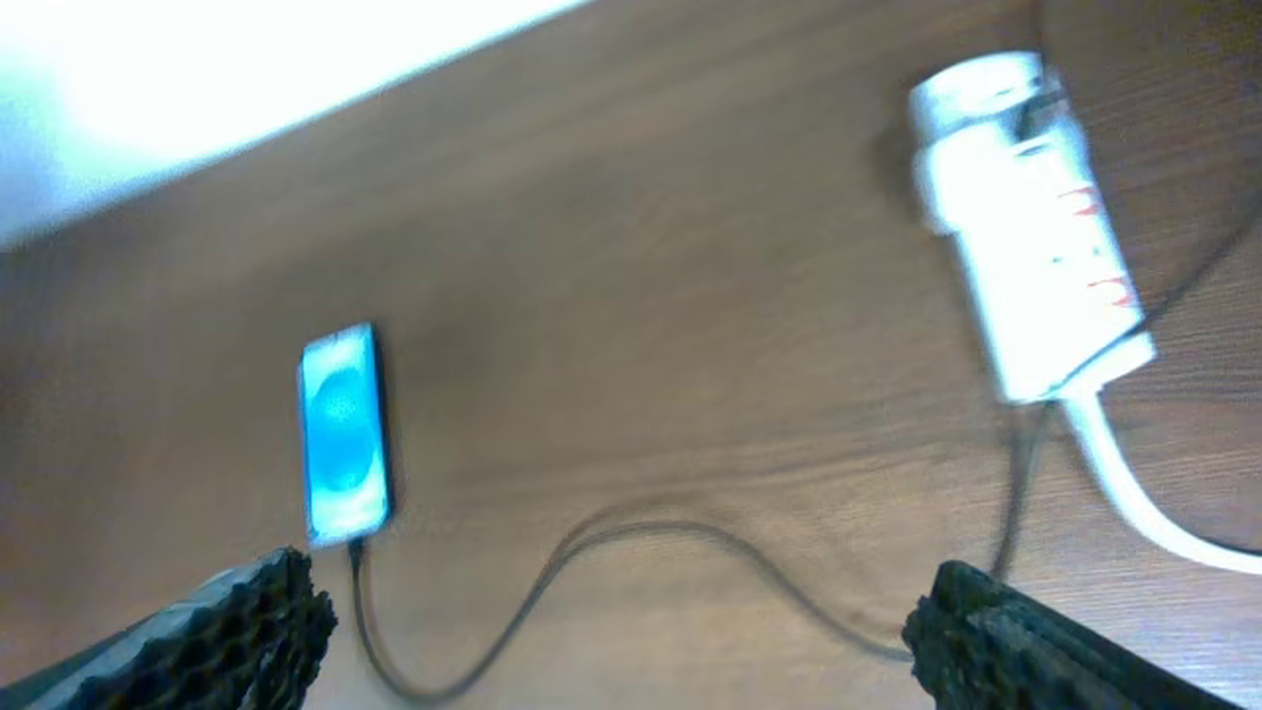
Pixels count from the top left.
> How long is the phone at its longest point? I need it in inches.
approximately 6 inches
